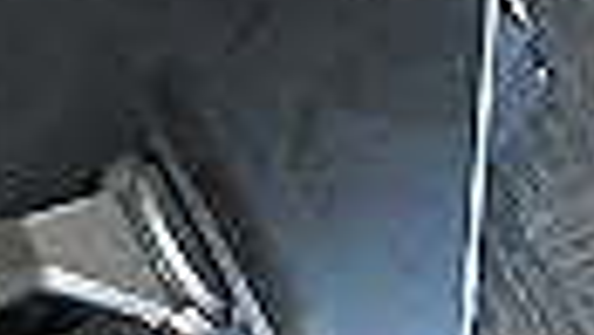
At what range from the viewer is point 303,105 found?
0.42 meters

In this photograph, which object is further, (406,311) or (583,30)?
(583,30)

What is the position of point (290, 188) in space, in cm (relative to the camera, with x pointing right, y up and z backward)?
(-0.5, -1.4, -41.2)

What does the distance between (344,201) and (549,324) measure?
40.1cm

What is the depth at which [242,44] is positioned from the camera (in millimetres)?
431

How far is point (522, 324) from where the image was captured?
0.69 metres

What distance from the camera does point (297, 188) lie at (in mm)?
412

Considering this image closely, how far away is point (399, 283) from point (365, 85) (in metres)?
0.13

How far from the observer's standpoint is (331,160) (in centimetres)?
41.1

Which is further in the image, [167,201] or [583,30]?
[583,30]

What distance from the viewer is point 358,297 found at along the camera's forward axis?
398mm

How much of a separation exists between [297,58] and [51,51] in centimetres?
21.3

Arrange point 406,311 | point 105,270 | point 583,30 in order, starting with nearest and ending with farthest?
point 105,270 → point 406,311 → point 583,30

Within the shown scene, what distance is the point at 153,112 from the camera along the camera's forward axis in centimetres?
40.1

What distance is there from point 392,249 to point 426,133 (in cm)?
7.7

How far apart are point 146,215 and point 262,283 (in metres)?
0.11

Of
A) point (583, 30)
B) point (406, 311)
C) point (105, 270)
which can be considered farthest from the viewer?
point (583, 30)

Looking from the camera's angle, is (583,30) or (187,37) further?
(583,30)

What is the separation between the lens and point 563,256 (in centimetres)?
69.3

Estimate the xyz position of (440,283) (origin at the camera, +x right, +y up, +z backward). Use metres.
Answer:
(0.088, -0.074, -0.393)

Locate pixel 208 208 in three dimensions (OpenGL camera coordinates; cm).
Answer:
(-6.2, -2.8, -41.3)

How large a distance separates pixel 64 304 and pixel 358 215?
0.20m

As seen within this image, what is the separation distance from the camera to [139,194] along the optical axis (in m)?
0.34
